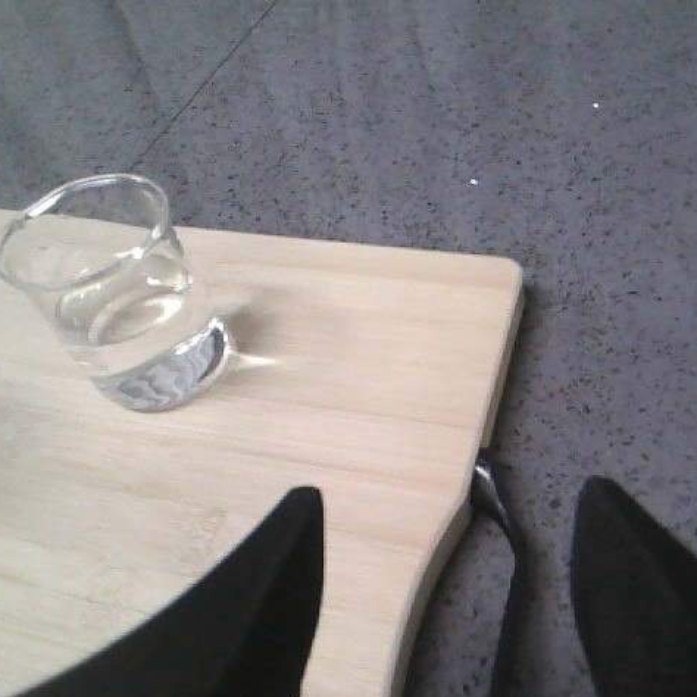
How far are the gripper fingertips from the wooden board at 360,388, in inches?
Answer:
About 4.6 in.
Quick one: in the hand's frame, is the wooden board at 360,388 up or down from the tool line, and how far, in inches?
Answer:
Down by 1.0 in.
